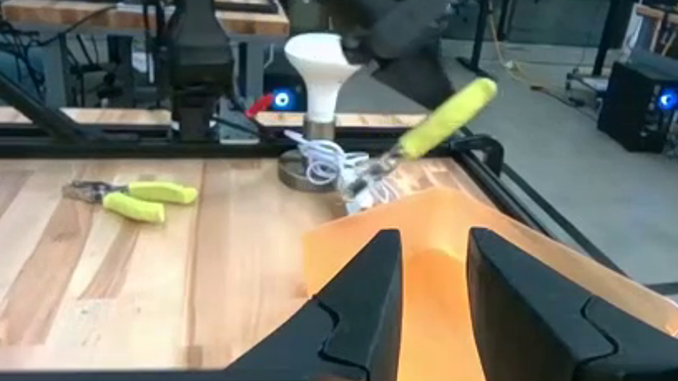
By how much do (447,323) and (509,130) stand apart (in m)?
3.04

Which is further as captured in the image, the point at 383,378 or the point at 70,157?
the point at 70,157

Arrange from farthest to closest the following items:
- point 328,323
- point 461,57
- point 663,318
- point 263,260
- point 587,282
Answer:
point 461,57, point 263,260, point 587,282, point 663,318, point 328,323

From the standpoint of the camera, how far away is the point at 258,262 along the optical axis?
1.717 feet

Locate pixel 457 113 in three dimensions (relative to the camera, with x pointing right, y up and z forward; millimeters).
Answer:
(89, 57, 396)

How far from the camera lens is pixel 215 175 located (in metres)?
0.68

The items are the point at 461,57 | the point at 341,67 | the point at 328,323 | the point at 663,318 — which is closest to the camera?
the point at 328,323

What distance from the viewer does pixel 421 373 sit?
40.0 cm

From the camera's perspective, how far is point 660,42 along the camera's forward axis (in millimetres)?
3287

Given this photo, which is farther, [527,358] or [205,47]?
[205,47]

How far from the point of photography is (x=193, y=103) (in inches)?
27.64

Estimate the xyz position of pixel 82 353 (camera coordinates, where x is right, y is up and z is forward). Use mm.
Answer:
(-182, -116, 412)

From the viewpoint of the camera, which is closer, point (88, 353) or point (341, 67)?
point (88, 353)

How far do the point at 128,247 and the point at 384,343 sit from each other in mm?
506

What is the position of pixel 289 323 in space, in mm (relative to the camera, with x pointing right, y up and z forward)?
(-6, -17, 71)

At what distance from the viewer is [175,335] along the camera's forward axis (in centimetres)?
43.3

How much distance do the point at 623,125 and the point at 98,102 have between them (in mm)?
2947

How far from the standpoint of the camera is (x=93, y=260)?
51.2cm

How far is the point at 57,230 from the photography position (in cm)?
55.0

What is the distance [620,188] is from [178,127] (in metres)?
2.57

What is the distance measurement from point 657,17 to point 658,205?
1408 mm

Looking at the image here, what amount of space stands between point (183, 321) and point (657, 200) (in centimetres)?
274.5

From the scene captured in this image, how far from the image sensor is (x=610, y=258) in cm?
209.1
